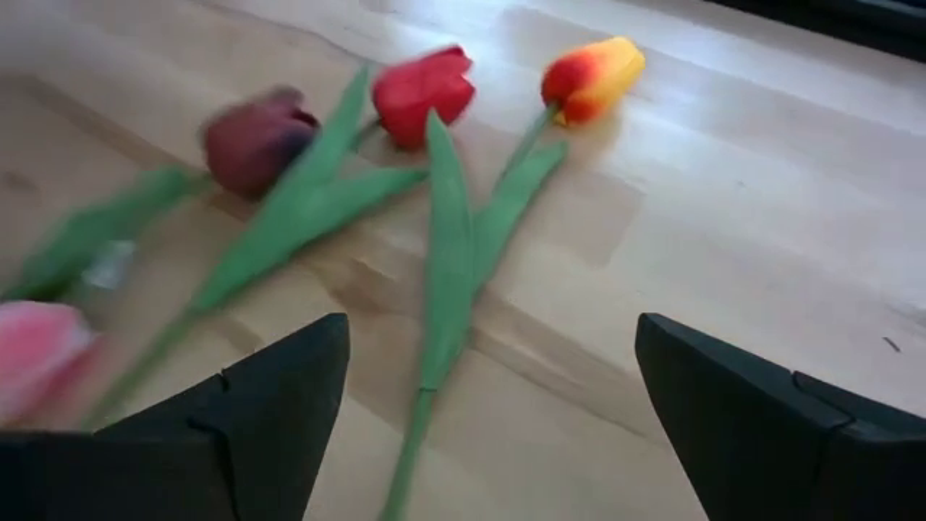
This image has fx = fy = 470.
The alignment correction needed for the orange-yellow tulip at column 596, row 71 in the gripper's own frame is 4.8 cm right and 5.9 cm up.
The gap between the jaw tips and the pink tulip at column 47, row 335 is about 15.3 cm.
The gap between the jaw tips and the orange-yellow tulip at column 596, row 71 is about 14.3 cm.
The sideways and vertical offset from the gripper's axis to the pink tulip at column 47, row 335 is 14.7 cm left and 2.2 cm down.
